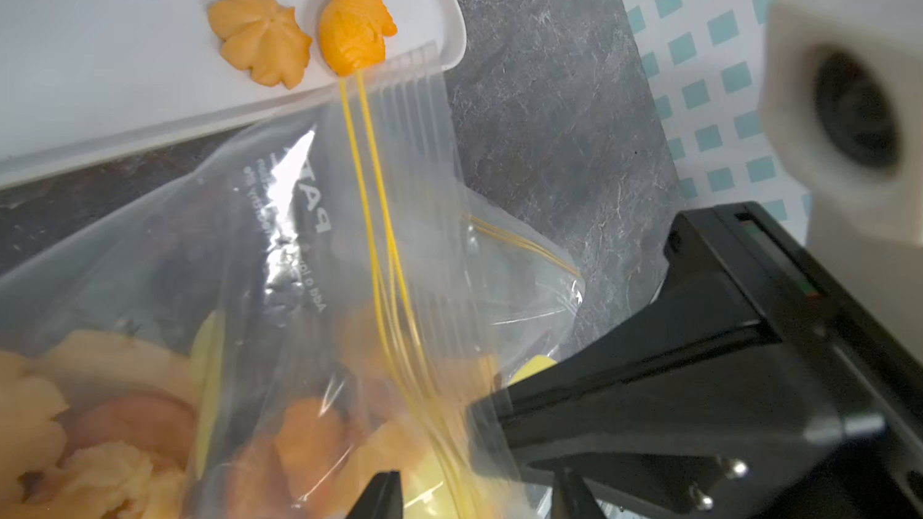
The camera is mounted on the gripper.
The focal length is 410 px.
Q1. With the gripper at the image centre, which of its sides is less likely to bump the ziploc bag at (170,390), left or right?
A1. right

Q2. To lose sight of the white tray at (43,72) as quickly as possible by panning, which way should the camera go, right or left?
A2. right

